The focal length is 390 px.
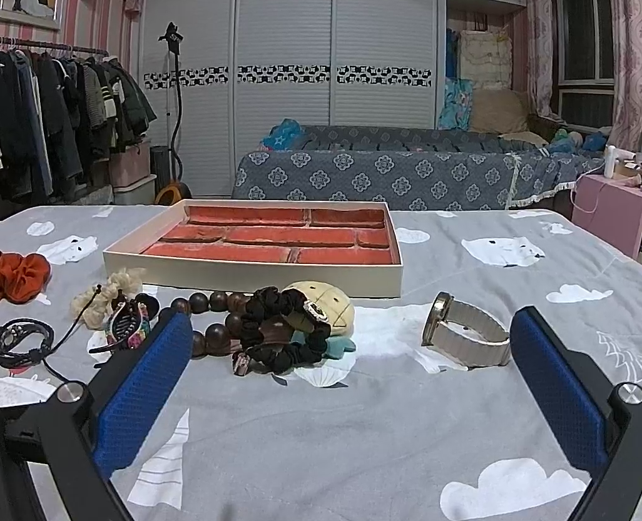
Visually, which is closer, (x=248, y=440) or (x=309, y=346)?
(x=248, y=440)

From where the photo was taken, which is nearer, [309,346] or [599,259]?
[309,346]

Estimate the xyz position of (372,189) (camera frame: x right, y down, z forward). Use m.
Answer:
(0.226, -0.308, 1.663)

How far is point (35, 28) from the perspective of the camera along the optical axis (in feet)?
5.57

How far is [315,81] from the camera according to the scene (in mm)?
3343

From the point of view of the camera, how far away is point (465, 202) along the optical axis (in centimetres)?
168.6

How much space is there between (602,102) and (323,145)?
2.36 m

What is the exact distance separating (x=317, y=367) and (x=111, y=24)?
12.283 feet

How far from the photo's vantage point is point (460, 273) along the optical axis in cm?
41.7

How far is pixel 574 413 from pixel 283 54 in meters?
3.75

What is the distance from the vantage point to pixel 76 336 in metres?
0.30

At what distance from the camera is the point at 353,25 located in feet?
10.21

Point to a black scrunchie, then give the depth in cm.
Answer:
(280, 330), 29.3 cm

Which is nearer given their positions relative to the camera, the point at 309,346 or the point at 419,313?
the point at 309,346

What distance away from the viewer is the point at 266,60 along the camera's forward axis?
326.6 cm

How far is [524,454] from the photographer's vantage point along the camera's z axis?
181 millimetres

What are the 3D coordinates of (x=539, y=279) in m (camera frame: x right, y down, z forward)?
(0.241, 0.029, 0.383)

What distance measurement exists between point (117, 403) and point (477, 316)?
297 millimetres
